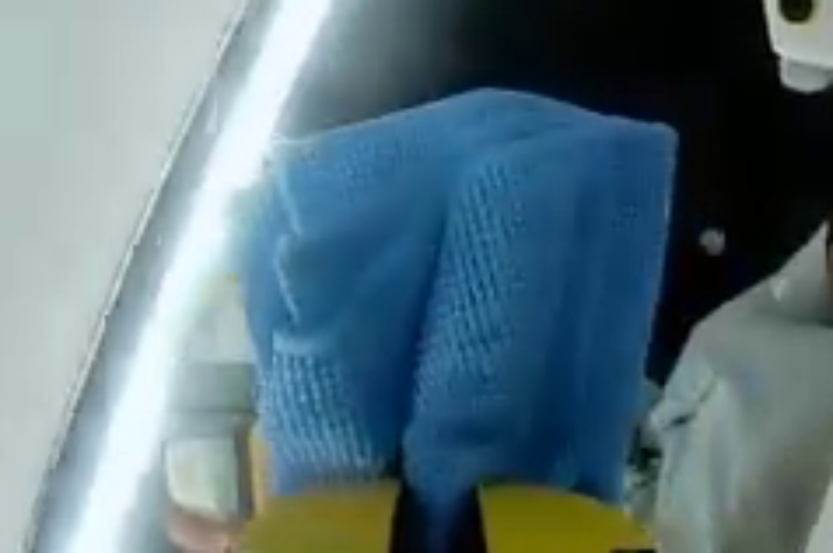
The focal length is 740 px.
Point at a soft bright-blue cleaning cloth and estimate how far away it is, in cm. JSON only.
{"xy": [449, 267], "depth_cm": 11.5}
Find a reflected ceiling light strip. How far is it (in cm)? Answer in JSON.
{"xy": [194, 260], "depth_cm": 13.5}
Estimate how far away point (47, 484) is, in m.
0.123
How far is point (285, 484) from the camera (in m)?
0.108
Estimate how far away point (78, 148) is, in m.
0.137
